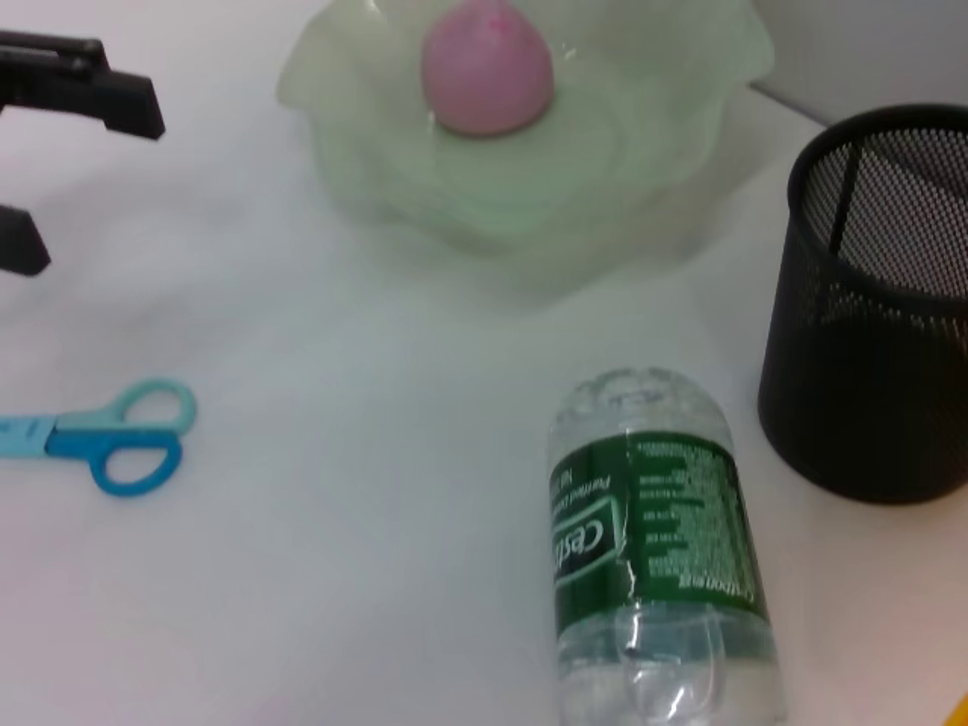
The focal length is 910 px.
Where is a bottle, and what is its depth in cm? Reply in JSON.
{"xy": [660, 605], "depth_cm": 24.3}
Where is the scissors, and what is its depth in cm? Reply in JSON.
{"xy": [88, 437], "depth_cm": 36.1}
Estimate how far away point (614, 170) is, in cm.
42.7
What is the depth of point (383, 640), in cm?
30.1
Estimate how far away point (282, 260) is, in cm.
42.2
